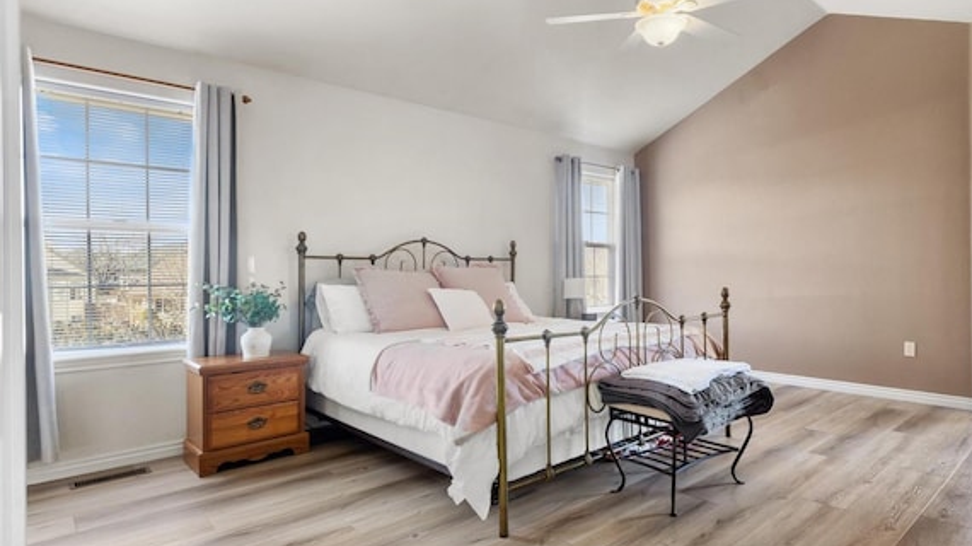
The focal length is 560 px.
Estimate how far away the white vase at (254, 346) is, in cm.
329.5
